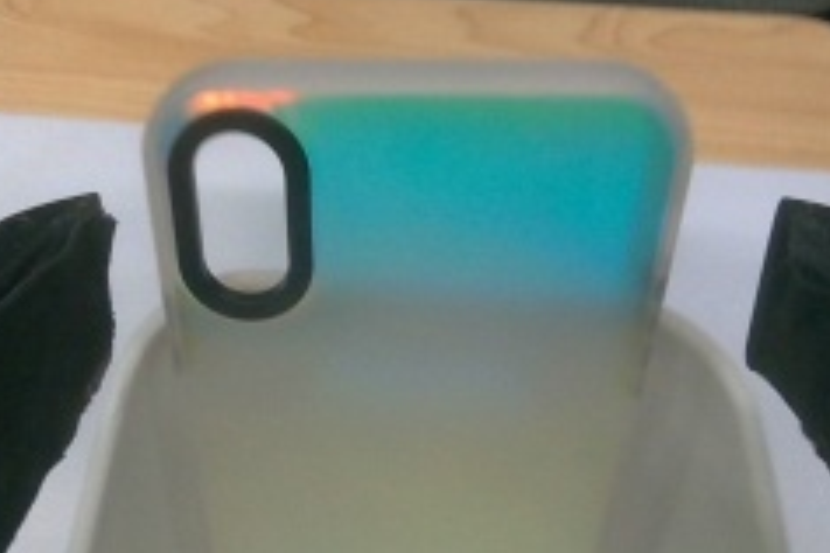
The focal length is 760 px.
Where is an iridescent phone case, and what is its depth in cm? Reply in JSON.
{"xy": [407, 379], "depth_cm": 12.0}
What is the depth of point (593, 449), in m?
0.128
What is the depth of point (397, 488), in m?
0.132
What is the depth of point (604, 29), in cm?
32.0
